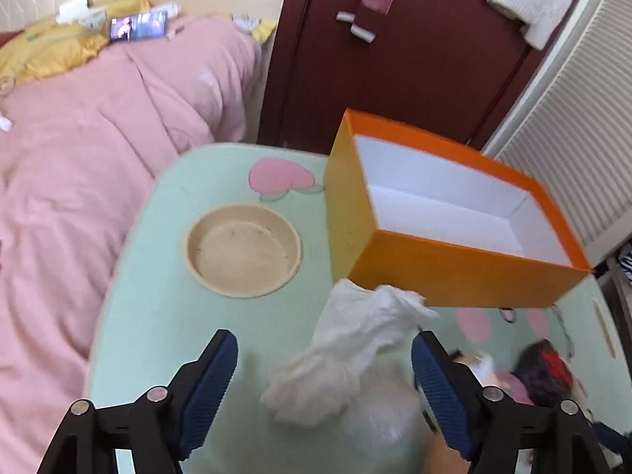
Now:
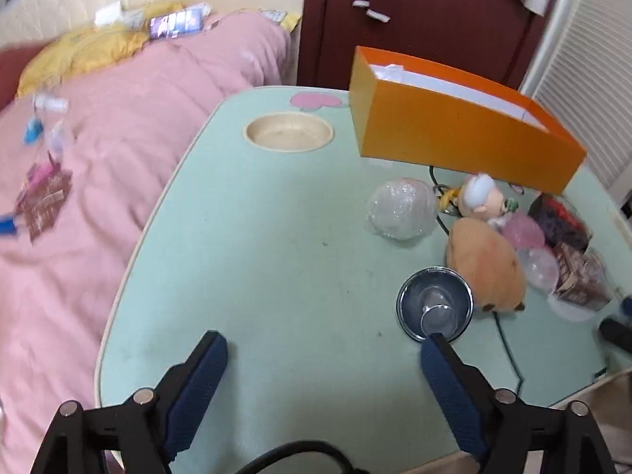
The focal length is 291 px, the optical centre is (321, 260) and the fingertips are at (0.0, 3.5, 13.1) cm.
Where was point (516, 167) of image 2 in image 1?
[513, 296]
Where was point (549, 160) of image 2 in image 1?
[548, 283]
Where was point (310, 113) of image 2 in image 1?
[274, 204]
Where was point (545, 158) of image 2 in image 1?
[545, 282]
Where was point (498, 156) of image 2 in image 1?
[495, 287]
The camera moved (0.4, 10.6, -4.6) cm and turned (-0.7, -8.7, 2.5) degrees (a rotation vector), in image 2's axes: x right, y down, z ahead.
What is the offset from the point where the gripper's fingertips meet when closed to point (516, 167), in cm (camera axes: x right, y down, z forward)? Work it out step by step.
Same point in image 1: (513, 296)
Lens distortion: too large to triangulate
Depth by eye: about 21.5 cm
Right of the camera: about 18.0 cm
Down from the camera: about -8.6 cm
From the fingertips = (right, down, depth) - fingertips = (18.0, -8.6, 21.5) - (0.0, 3.5, 13.1) = (18.0, -12.1, 8.4) cm
Between the fingers? no
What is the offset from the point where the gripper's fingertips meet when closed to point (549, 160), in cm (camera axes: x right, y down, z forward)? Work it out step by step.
Same point in image 1: (548, 283)
Lens distortion: too large to triangulate
Depth by eye: about 20.2 cm
Right of the camera: about 21.8 cm
Down from the camera: about -9.5 cm
From the fingertips = (right, down, depth) - fingertips = (21.8, -9.5, 20.2) - (0.0, 3.5, 13.1) = (21.8, -13.0, 7.1) cm
Between the fingers? no
